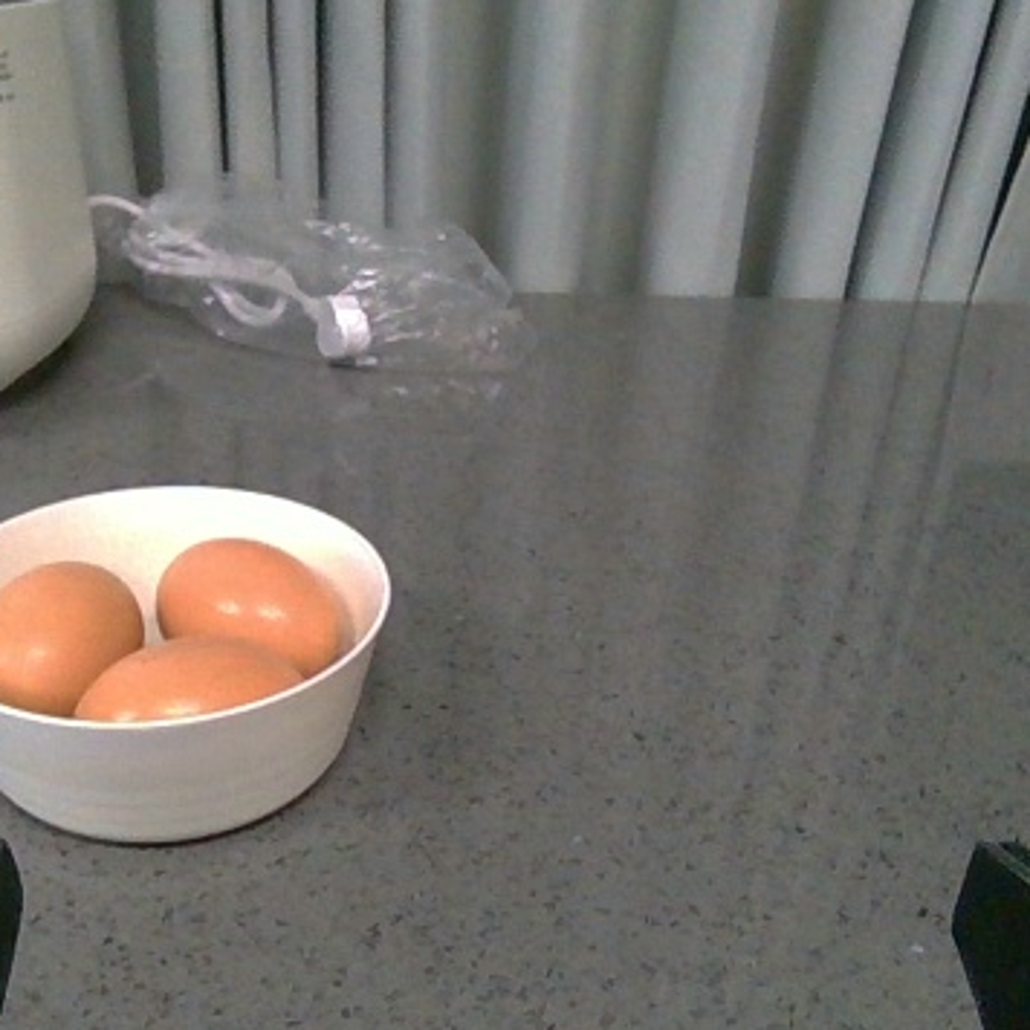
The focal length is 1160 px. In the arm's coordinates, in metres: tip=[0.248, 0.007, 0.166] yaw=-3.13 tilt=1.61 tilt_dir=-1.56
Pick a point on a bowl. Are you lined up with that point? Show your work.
Bowl: pixel (160, 762)
Going straight down, the gripper lands: below the image
Error right in the image ≈ -0.057 m
Error up in the image ≈ 0.128 m
Image right, in the arm's axes = (cos(yaw), sin(yaw)) = (cos(-3.13), sin(-3.13)) = (-1.000, -0.012)
Image up, in the arm's axes = (-sin(yaw), cos(yaw)) = (0.012, -1.000)
Move = error right × image right + error up × image up = -0.057 × (-1.000, -0.012) + 0.128 × (0.012, -1.000) = (0.059, -0.127) m
Goal = tip + move = (0.248, 0.007) + (0.059, -0.127) = (0.307, -0.120) m
Distance to move = √(0.059² + (-0.127)²) = 0.140 m
Lined up (within 0.02 m)? 0.140 ≥ 0.02, so no
